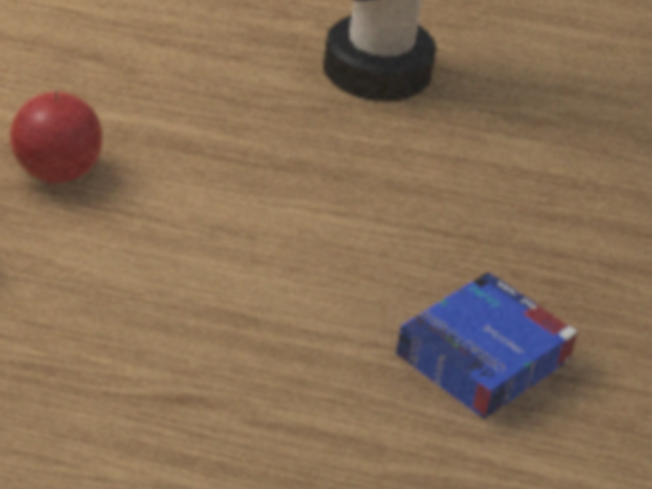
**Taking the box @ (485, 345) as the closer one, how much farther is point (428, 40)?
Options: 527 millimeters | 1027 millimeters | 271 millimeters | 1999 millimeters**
271 millimeters

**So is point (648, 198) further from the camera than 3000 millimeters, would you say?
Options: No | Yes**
No

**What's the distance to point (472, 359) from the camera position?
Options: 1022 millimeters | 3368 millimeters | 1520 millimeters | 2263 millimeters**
1022 millimeters

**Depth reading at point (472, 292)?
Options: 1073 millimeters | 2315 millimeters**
1073 millimeters

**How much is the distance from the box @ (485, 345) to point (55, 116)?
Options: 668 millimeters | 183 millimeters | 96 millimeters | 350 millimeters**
350 millimeters

